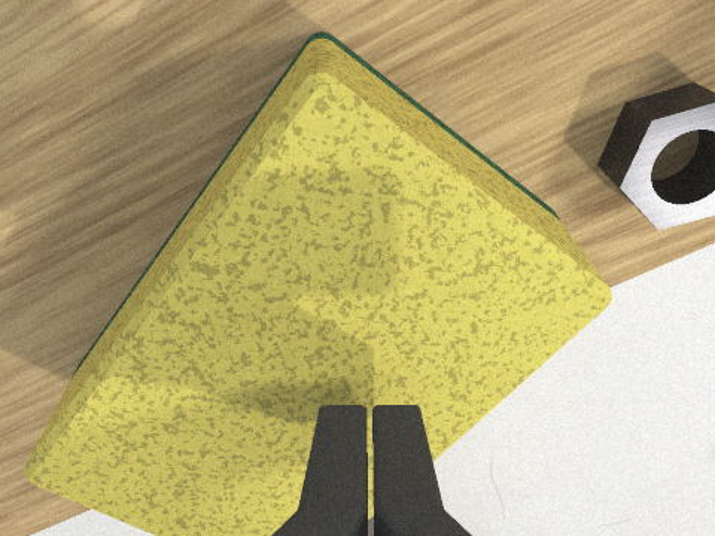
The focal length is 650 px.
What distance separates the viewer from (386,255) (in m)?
0.114

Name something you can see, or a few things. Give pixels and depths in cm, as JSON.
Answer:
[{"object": "sponge", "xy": [313, 308], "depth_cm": 11.9}, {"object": "nut", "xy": [705, 168], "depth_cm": 14.3}]

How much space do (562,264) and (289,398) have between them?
5.9 cm

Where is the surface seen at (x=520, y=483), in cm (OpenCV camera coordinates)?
(5.1, 6.7, 20.1)

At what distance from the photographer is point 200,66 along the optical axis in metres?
0.133

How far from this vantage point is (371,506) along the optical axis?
14.7cm

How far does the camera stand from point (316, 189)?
0.352 feet

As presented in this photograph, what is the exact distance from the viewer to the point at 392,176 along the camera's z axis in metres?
0.107

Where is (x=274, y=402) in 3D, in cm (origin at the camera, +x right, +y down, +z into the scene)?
(-1.7, 2.7, 13.0)

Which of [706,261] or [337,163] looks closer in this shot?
[337,163]

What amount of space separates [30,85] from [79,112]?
0.011 metres

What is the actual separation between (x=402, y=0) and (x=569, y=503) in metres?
0.162

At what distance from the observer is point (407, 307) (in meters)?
0.120

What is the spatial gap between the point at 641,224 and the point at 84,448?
0.136 metres

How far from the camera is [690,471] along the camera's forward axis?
0.201m

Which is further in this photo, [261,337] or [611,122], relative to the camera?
[611,122]

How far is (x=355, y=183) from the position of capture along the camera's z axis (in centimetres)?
10.7
